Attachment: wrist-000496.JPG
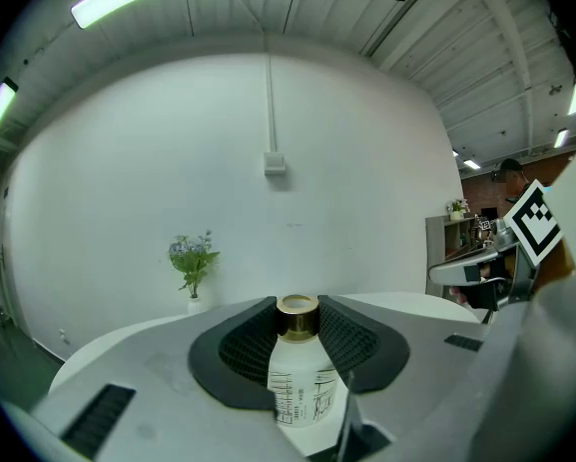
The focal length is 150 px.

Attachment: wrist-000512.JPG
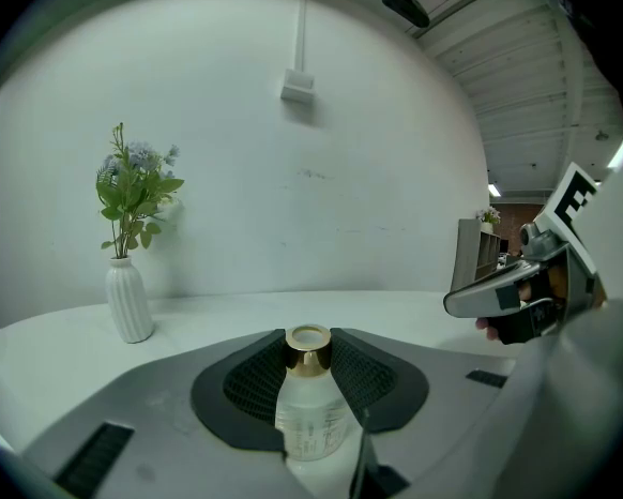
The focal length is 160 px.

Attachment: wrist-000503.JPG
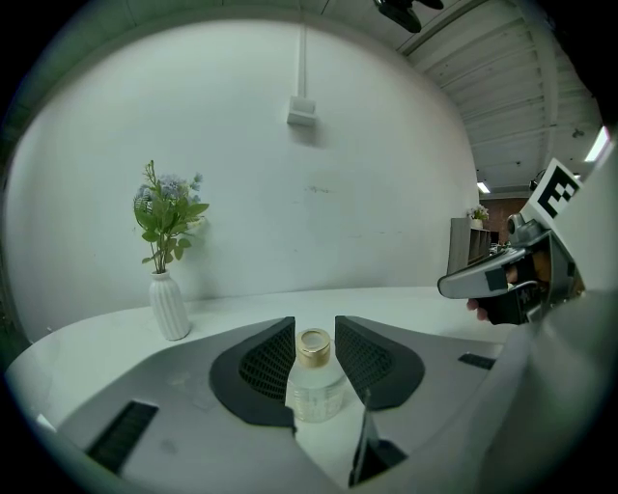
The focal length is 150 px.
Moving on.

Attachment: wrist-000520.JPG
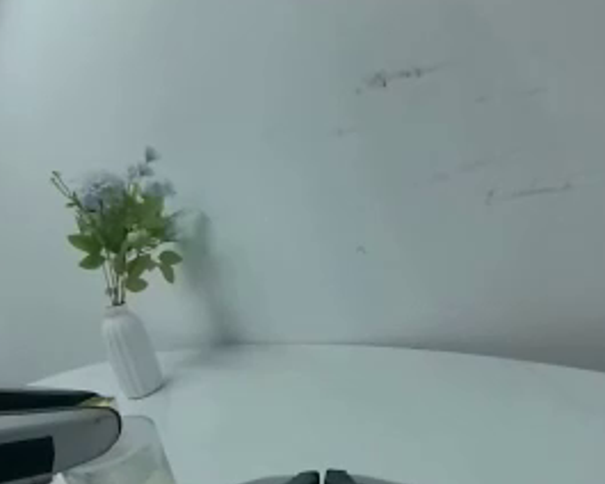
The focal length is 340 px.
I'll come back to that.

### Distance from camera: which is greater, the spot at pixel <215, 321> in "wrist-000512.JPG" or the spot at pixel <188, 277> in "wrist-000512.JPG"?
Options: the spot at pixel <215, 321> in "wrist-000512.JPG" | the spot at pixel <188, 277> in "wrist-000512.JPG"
the spot at pixel <188, 277> in "wrist-000512.JPG"

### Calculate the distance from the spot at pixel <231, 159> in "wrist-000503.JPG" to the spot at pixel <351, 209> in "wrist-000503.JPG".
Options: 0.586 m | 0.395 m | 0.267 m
0.395 m

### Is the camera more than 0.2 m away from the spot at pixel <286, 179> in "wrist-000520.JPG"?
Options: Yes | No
Yes

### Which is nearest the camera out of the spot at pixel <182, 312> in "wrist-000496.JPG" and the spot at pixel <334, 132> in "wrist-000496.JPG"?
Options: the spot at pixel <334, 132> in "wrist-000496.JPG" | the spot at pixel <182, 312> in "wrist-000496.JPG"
the spot at pixel <182, 312> in "wrist-000496.JPG"

